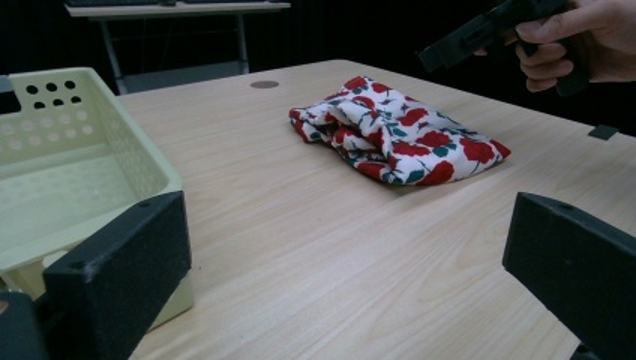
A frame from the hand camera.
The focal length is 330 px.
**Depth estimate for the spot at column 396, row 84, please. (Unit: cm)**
57.1 cm.

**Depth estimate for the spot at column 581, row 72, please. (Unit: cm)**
29.7 cm.

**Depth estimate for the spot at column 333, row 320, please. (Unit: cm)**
18.3 cm.

